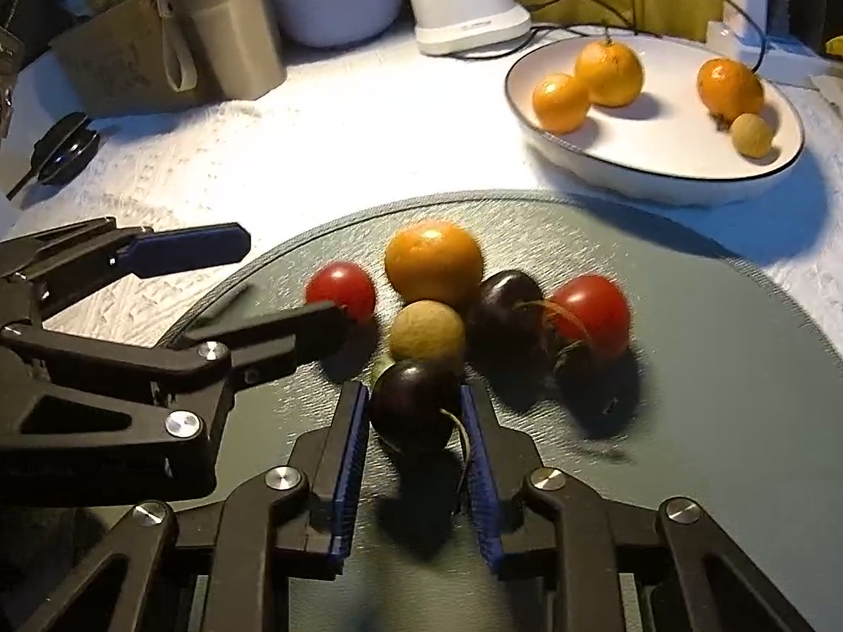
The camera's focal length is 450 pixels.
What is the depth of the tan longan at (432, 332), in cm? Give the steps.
Actual span ≈ 2.4 cm
Edge pixels: (390, 327), (465, 337)
Apparent span = √((465 - 390)² + (337 - 327)²) = 76 px
Distance from the camera = focal length · actual span / apparent span = 450 · 2.4 / 76 = 14.2 cm
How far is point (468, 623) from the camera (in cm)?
9.5
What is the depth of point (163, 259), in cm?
16.6
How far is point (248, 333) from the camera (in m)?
0.116
